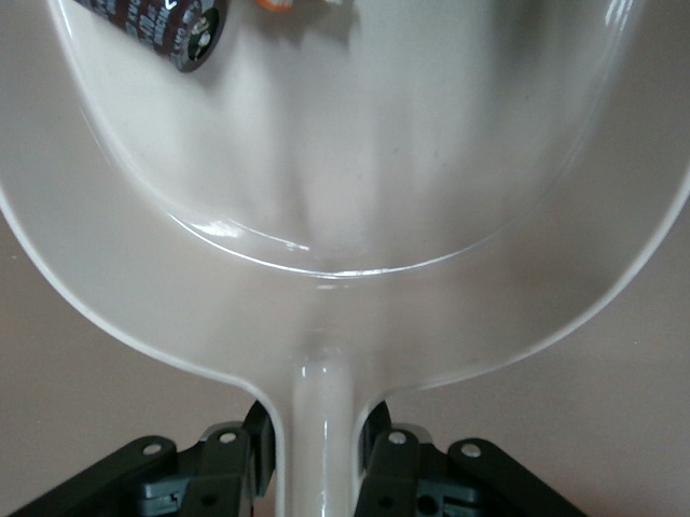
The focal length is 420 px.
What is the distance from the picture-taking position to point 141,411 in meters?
0.245

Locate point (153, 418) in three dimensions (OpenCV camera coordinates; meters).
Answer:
(-0.116, 0.092, 0.246)

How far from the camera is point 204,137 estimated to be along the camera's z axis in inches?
6.27

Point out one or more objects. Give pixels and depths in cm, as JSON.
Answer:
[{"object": "small dark chip", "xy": [162, 27], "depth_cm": 13.0}]

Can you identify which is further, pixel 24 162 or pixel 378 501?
pixel 24 162

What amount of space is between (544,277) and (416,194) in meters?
0.057

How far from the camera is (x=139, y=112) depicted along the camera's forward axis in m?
0.153

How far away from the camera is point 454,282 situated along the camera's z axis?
16.1 centimetres

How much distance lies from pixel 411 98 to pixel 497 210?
0.179 ft

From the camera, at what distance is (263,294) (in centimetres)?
15.9

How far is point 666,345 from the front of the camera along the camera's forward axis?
8.39 inches

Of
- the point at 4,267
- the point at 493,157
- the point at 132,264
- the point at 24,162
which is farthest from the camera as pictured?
the point at 4,267

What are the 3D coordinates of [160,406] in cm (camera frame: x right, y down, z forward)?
(-11.0, 8.4, 24.2)

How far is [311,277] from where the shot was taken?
17.3 centimetres

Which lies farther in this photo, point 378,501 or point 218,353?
point 218,353

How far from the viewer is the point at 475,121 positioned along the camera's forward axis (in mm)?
154

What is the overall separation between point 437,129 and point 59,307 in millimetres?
207

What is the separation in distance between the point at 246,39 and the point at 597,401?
24.8 centimetres
